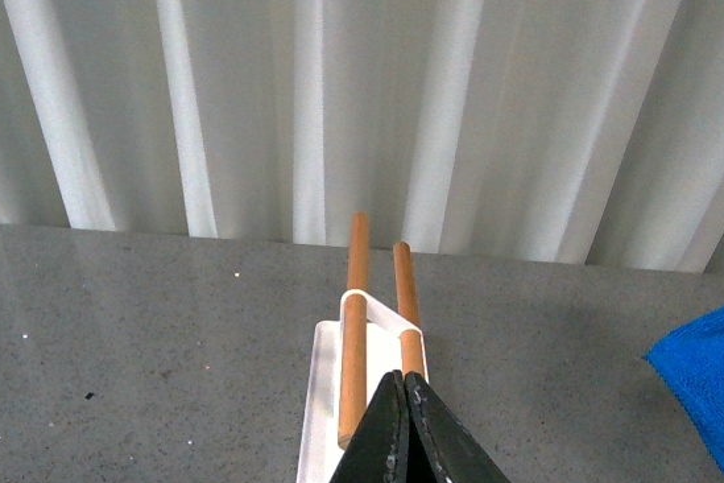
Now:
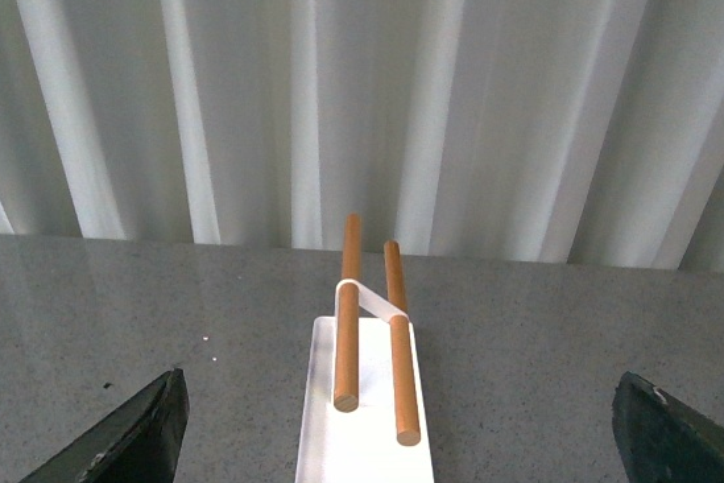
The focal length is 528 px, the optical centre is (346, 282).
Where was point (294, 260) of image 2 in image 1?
[295, 257]
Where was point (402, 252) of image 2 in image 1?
[412, 252]
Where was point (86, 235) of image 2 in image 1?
[74, 225]
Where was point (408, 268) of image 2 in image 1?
[417, 268]
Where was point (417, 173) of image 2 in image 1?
[429, 166]
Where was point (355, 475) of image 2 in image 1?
out of view
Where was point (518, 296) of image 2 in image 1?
[535, 300]
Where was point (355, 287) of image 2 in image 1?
[363, 298]
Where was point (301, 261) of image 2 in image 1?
[303, 258]
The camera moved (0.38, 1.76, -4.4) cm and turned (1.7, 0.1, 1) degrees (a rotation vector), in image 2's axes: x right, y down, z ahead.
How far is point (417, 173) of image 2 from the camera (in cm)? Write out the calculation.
Match in image 1: (429, 166)
Lens distortion: small
With the camera's turn undone = (429, 166) rotated by (-1.7, -0.1, -1) degrees = (426, 181)
Parallax in x = 426 - 417 = 9 px, too small to triangulate
Depth ≈ 67.2 cm
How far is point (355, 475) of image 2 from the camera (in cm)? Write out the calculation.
Match in image 1: out of view, so can't triangulate
Depth ≈ 41.2 cm
